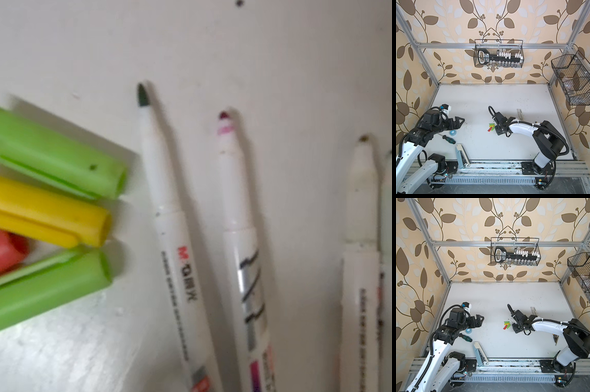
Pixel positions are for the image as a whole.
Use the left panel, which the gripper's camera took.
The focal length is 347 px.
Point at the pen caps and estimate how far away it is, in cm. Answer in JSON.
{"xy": [37, 210], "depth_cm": 9.7}
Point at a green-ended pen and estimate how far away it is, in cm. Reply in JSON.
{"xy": [173, 266], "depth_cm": 10.6}
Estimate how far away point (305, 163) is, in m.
0.104
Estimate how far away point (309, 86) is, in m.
0.103
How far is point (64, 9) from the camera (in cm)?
10.1
